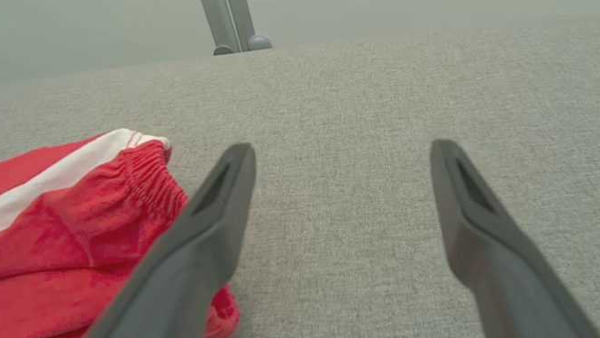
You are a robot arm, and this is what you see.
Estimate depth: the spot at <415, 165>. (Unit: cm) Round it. 27 cm
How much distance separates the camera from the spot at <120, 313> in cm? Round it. 7 cm
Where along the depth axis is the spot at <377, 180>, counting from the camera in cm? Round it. 26 cm
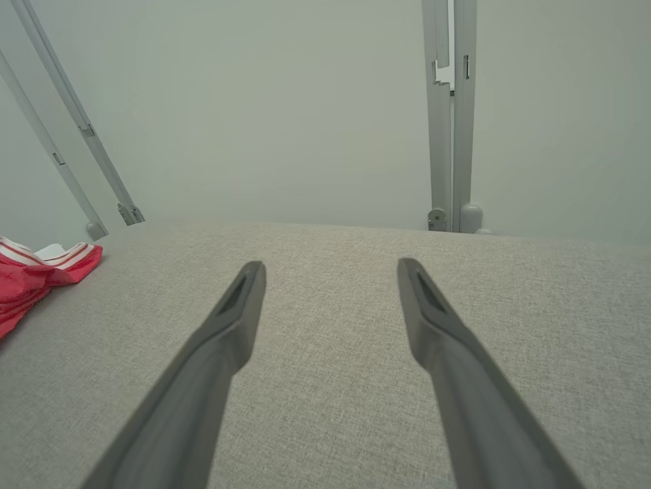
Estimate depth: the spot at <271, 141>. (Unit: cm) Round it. 74 cm
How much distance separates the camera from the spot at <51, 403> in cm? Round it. 26 cm
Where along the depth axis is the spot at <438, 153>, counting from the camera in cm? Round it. 61 cm
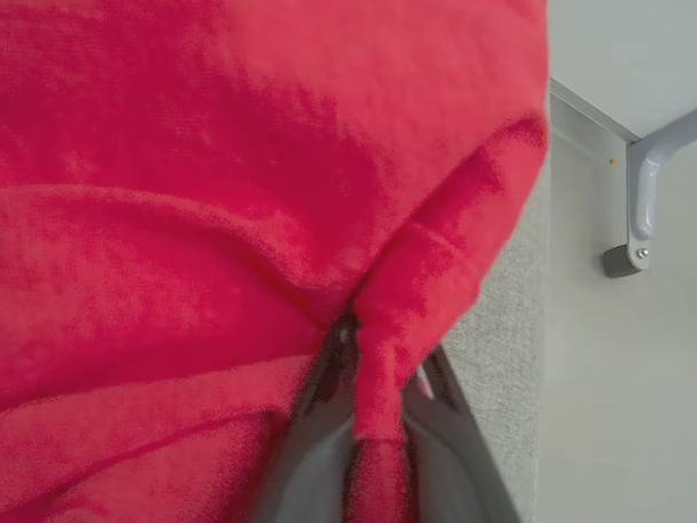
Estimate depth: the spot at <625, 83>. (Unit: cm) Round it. 73 cm
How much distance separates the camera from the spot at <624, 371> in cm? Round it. 76 cm
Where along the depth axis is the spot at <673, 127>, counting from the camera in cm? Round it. 77 cm
